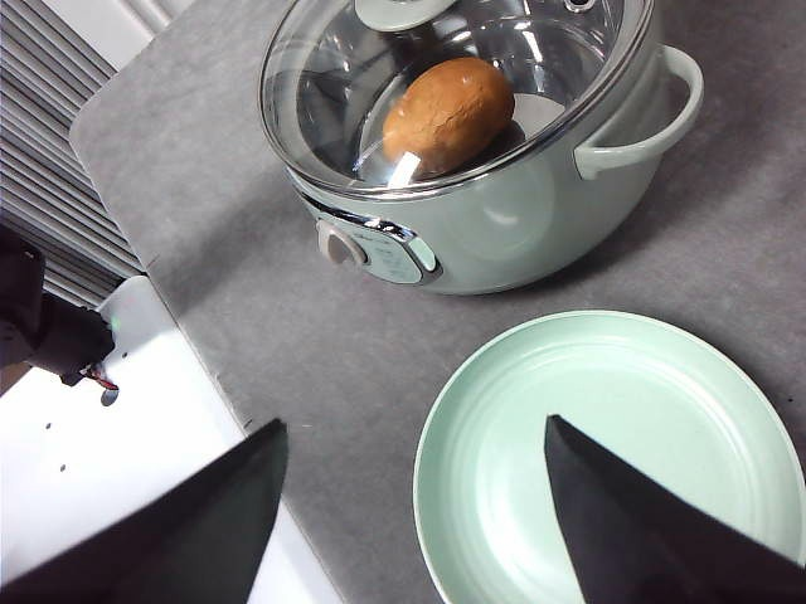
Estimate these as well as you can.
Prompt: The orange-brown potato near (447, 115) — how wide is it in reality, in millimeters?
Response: About 75 millimeters.

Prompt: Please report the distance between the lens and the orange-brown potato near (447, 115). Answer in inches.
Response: About 14.1 inches.

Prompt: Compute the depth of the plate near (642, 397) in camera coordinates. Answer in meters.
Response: About 0.332 meters.

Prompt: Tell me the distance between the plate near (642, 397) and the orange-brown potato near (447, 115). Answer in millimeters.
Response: About 207 millimeters.

